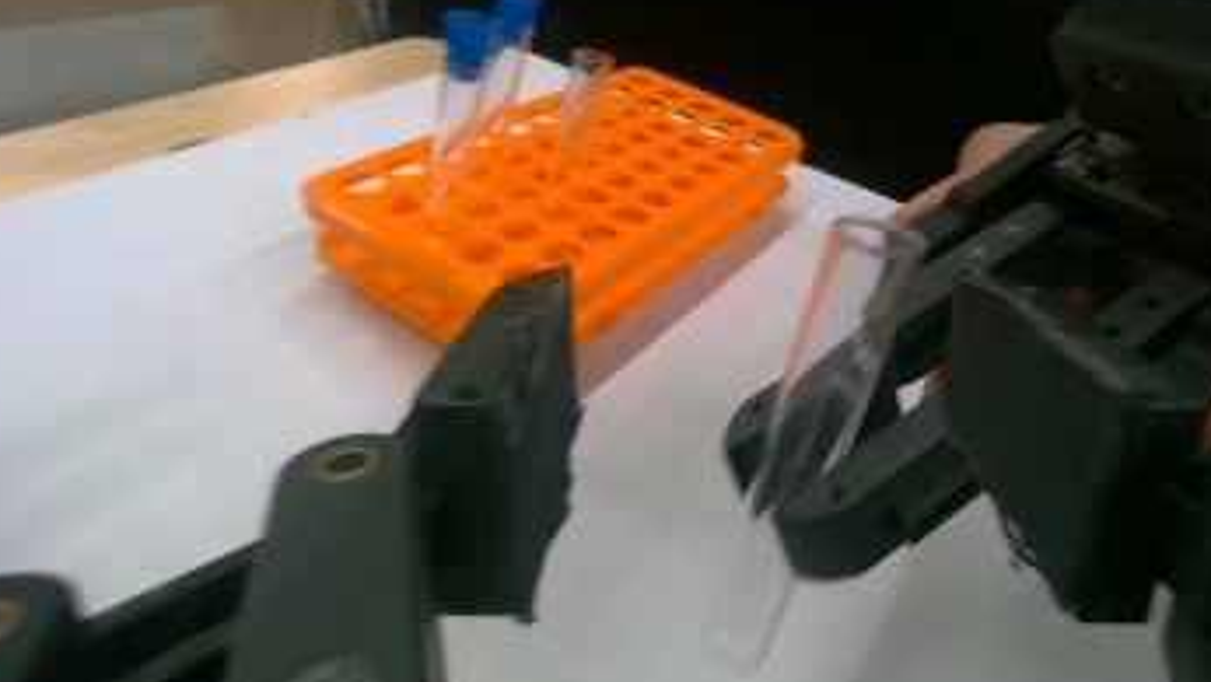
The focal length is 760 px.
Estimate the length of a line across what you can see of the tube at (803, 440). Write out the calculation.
Real size ~ 1.4 cm
Endpoints: (767, 427), (843, 455)
Size in pixels = sqrt((843 - 767)**2 + (455 - 427)**2) = 81 px
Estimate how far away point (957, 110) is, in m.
0.999
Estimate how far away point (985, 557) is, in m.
0.279
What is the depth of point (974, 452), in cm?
9.5
